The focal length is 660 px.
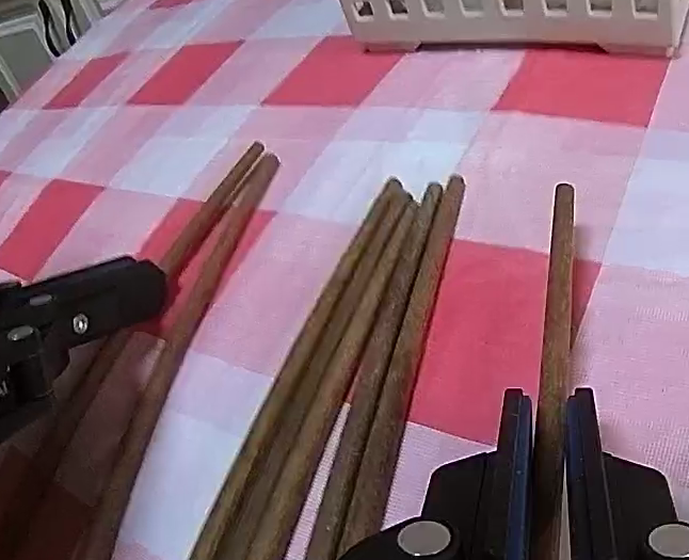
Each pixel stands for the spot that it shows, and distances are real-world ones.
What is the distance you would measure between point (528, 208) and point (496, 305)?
3.5 centimetres

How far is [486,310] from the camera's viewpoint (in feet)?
0.546

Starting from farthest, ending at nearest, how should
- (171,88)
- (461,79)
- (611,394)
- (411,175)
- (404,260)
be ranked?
(171,88)
(461,79)
(411,175)
(404,260)
(611,394)

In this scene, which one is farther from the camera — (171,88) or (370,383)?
(171,88)

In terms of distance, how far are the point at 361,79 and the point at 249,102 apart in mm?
56

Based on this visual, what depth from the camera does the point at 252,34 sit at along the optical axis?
1.134 feet

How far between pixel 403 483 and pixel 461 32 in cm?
17.9

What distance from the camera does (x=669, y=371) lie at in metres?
0.134

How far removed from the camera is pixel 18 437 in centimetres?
20.8

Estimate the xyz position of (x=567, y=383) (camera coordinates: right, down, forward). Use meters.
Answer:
(0.049, 0.024, 0.140)

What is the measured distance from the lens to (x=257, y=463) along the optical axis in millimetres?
161

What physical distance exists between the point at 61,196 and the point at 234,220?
13.1cm

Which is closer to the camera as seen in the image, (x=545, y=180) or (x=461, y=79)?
(x=545, y=180)

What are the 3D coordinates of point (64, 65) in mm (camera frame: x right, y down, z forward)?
(-224, -154, 455)

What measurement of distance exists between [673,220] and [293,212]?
0.401 feet

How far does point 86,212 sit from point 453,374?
7.86 inches

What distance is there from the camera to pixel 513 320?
0.527 feet

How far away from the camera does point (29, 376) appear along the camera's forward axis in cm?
13.1

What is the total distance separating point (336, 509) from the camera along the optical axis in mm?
142

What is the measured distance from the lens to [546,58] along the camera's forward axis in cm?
23.1

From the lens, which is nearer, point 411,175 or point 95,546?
point 95,546

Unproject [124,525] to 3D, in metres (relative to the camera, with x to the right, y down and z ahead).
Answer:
(-0.065, 0.066, 0.167)

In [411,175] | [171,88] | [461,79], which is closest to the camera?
[411,175]
